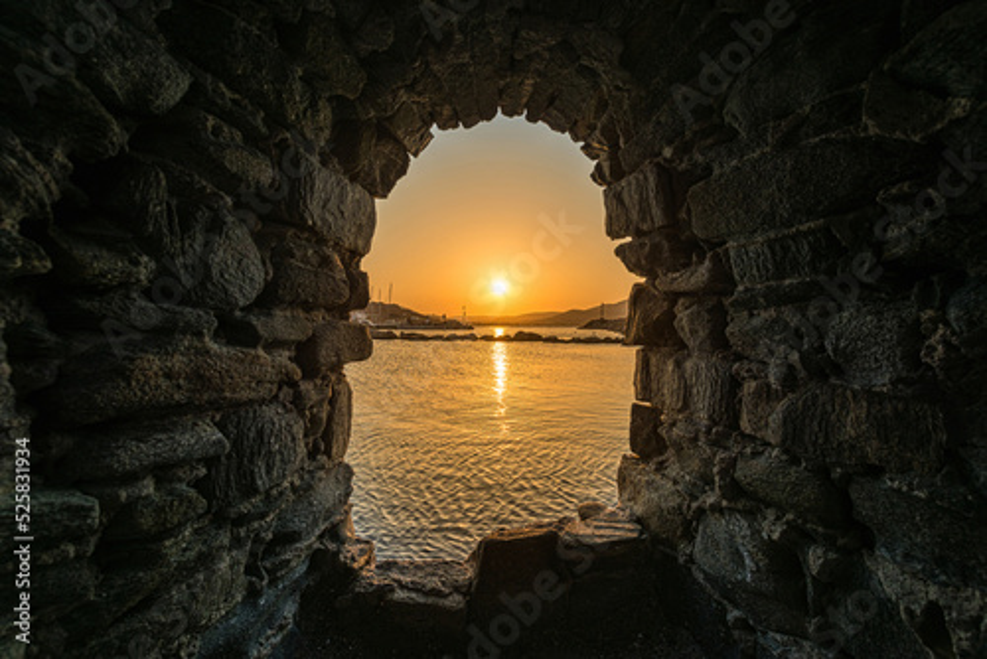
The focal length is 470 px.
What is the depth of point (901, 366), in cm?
83.6
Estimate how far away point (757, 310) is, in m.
1.027
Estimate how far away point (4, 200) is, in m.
0.702
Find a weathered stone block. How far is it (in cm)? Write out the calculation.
Position in the image: (162, 379)
Edges: (44, 393), (297, 367)
Size in pixels = √((297 - 44)² + (393 - 367)²) = 254 px
True size ≈ 45.0 cm
Depth = focal length × true size / size in pixels = 470 × 45.0 / 254 = 83.3 cm
